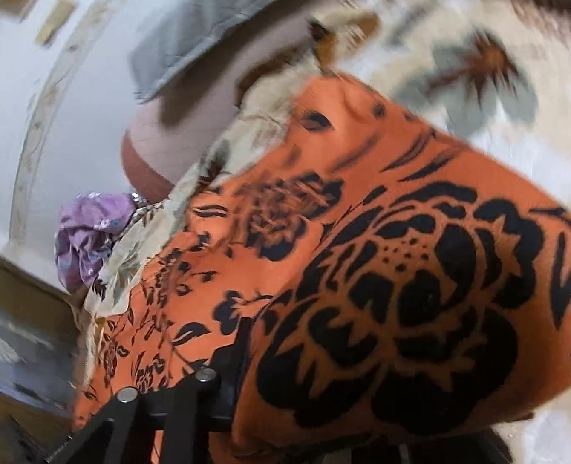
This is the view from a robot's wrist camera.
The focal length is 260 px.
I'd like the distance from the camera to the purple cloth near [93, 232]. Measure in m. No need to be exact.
Around 0.52 m.

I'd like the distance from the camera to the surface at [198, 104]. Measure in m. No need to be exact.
Around 0.43 m.

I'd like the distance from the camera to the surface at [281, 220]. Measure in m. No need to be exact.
Around 0.17 m.

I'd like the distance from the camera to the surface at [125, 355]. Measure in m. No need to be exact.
Around 0.24 m.

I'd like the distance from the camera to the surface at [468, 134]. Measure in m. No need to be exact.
Around 0.12 m.

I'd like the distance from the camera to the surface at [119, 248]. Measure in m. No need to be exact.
Around 0.53 m.

